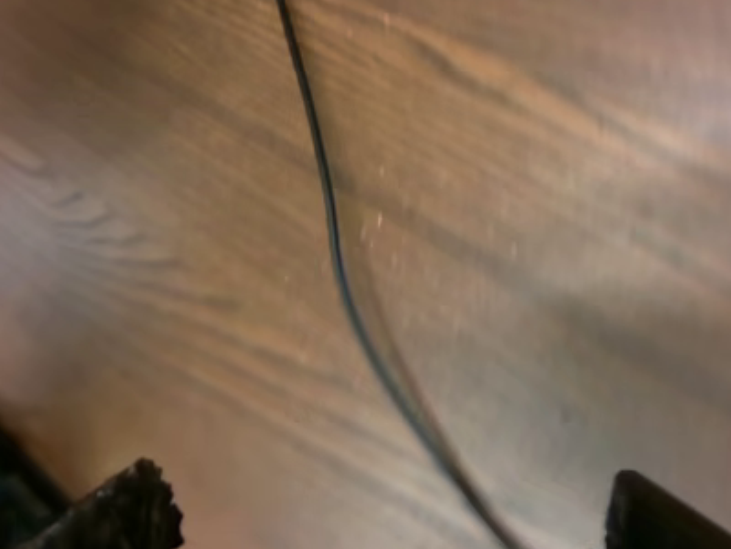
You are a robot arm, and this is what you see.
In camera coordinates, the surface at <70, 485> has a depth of 418 mm.
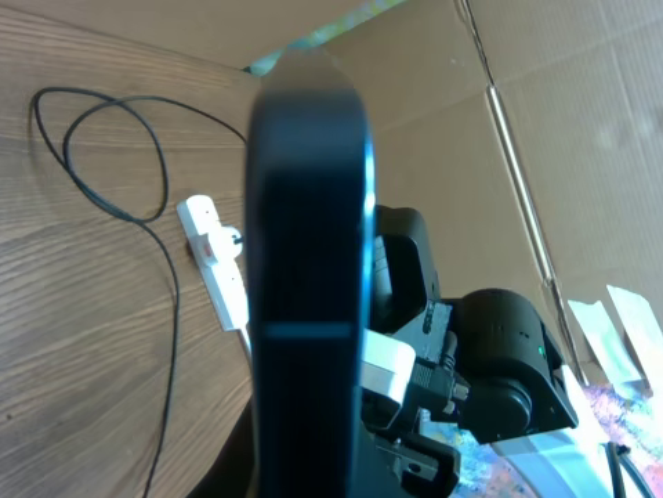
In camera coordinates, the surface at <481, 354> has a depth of 250 mm.
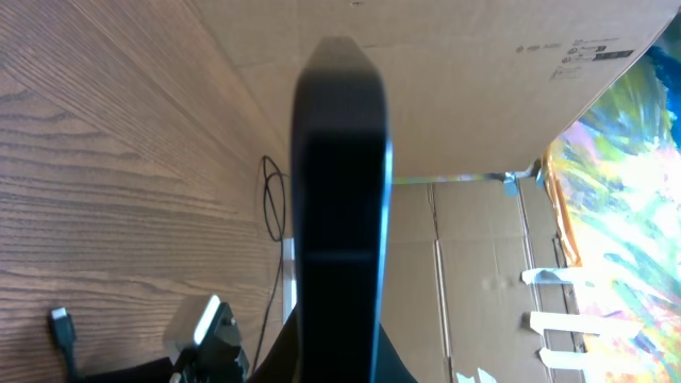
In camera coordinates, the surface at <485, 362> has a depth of 1101 mm.
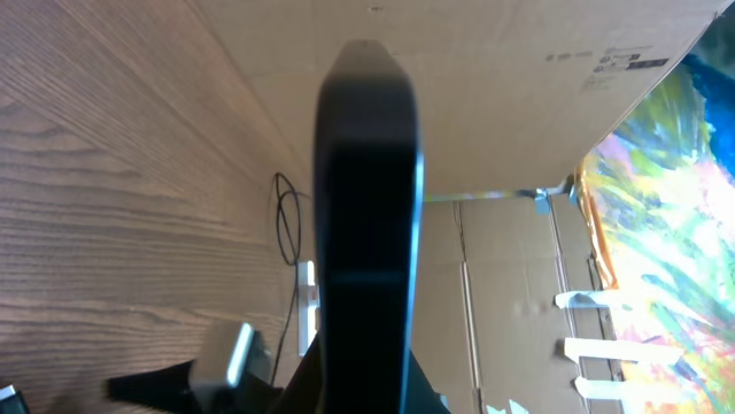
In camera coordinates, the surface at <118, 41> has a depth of 330 mm.
